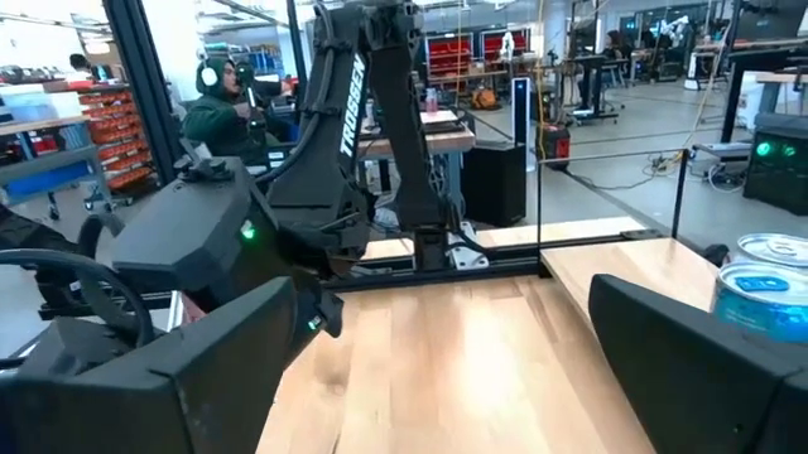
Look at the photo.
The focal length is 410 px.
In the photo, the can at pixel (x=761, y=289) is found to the right of the gripper.
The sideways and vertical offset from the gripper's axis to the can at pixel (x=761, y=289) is 20.4 cm right and 6.7 cm down.
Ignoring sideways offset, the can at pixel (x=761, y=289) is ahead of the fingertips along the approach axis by 12.1 cm.
